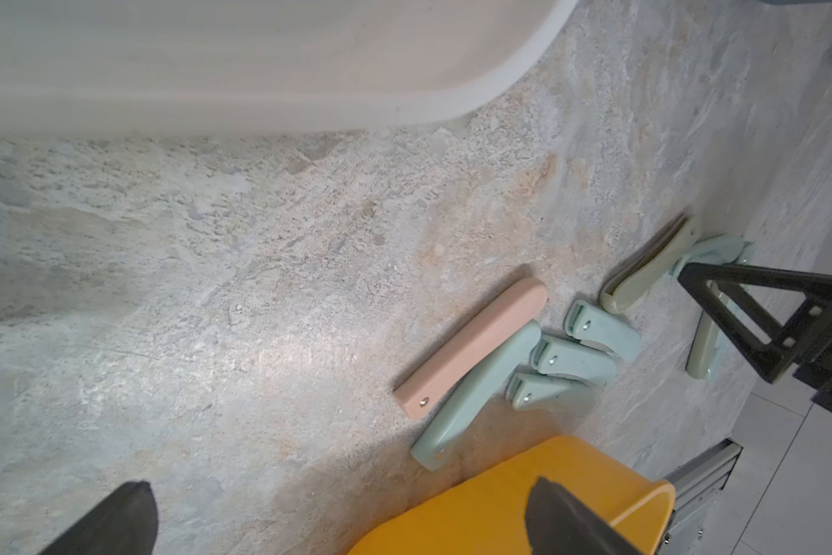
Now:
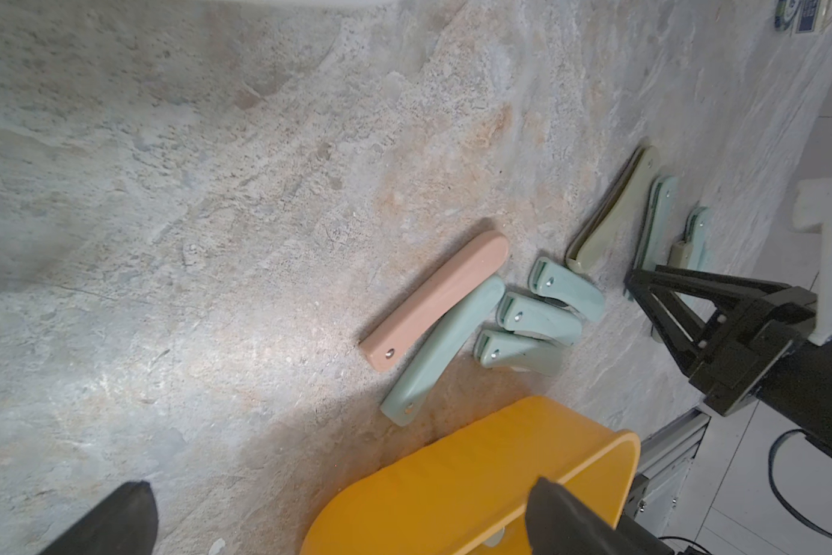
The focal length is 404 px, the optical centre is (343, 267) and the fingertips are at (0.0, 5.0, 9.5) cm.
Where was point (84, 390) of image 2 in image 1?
[130, 445]
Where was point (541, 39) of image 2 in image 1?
[590, 87]
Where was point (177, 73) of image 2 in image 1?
[231, 144]
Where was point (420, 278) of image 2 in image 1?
[456, 326]
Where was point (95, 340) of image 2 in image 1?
[143, 398]
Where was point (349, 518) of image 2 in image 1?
out of view
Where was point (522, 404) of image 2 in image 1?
[550, 444]
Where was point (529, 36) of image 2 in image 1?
[578, 84]
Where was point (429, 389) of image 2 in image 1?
[461, 434]
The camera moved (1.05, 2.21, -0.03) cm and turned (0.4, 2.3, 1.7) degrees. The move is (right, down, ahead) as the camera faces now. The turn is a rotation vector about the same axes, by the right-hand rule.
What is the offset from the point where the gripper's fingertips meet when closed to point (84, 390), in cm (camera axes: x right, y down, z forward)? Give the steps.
Match in image 1: (130, 445)
Lens distortion: small
Without the rotation = (130, 445) rotated by (-0.4, -2.3, -1.7) degrees = (114, 459)
Disparity in y = 459 - 390 = 69 px
Pixels from centre = 459 - 267 = 192 px
Depth = (focal length · move down - pixels from centre · move ahead) / disparity = (404 · 2.21 - 192 · (-0.03)) / 69 = (892.84 - (-5.76)) / 69 = 898.6 / 69 = 13.0 cm
Right of the camera ≈ -8.3 cm
Down from the camera ≈ 3.7 cm
From the fingertips = (right, down, depth) - fingertips = (-8.3, 3.7, 13.0) - (0.0, 5.0, 9.5) = (-8.3, -1.3, 3.5) cm
Between the fingers? no
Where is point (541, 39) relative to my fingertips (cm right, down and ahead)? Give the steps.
Match in image 1: (590, 87)
Lens distortion: small, but non-square pixels can throw off triangulation
Estimated depth ≈ 19.8 cm
Right of the camera ≈ 9.8 cm
Down from the camera ≈ -10.5 cm
From the fingertips = (right, down, depth) - fingertips = (9.8, -10.5, 19.8) - (0.0, 5.0, 9.5) = (9.8, -15.5, 10.3) cm
Between the fingers? no
